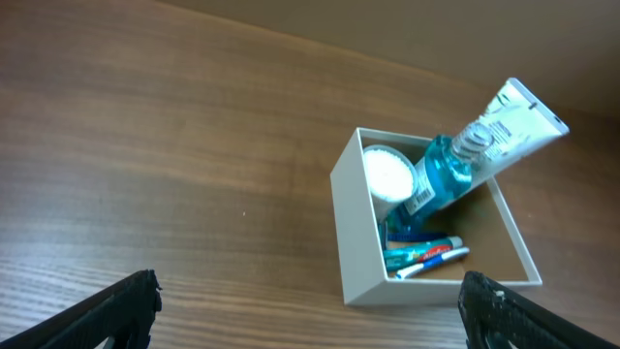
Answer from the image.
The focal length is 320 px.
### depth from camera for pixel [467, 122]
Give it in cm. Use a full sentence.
The depth of pixel [467, 122] is 63.5 cm.

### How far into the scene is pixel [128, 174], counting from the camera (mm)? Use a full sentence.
Pixel [128, 174] sits 380 mm from the camera.

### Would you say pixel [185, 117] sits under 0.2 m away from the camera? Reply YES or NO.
NO

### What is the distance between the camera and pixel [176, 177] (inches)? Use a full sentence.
The depth of pixel [176, 177] is 15.5 in.

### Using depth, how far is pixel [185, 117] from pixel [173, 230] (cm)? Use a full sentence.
Measured point to point, pixel [185, 117] and pixel [173, 230] are 17.5 cm apart.

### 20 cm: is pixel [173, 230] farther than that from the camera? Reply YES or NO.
YES

